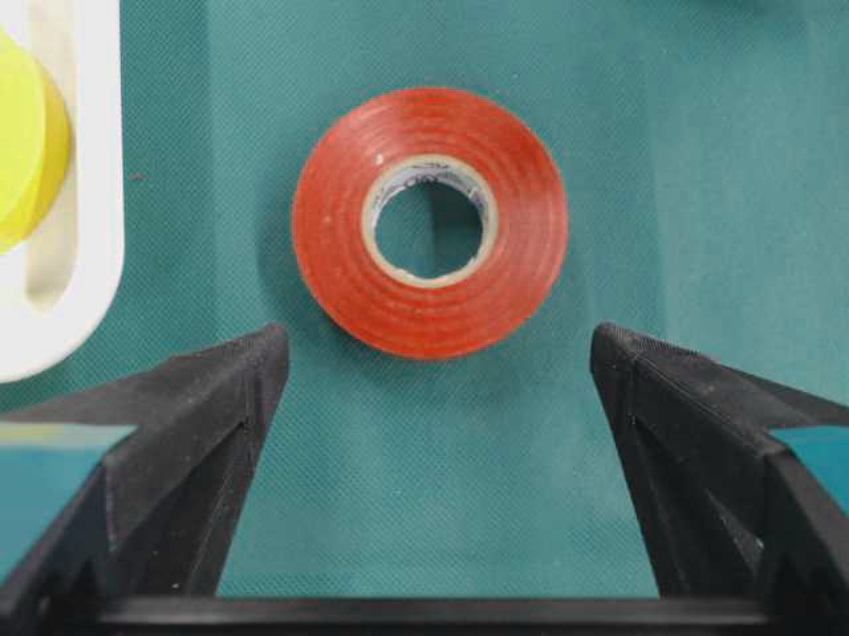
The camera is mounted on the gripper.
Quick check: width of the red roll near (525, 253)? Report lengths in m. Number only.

0.074

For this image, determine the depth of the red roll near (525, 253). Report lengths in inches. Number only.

8.9

